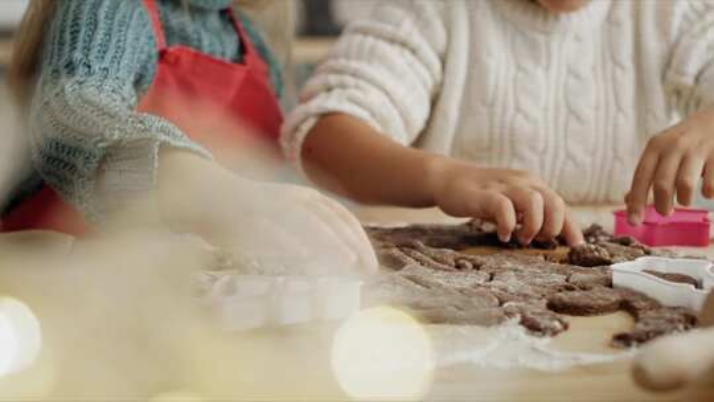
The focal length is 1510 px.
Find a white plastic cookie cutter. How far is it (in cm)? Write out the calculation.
Pixel: (278, 299)
Edge pixels: (204, 299), (360, 299)
Size in pixels = 360 - 204 = 156 px
Physical size: about 9.6 cm
Depth = focal length * physical size / size in pixels = 1510 * 9.6 / 156 = 92.9 cm
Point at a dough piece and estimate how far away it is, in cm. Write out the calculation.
Pixel: (512, 282)
Edge pixels: (382, 261), (694, 316)
Size in pixels = sqrt((694 - 382)^2 + (316 - 261)^2) = 317 px
Physical size: about 21.3 cm
Depth = focal length * physical size / size in pixels = 1510 * 21.3 / 317 = 101.5 cm
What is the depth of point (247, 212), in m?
1.06
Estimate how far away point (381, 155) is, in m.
1.45
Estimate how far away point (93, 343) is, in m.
0.89
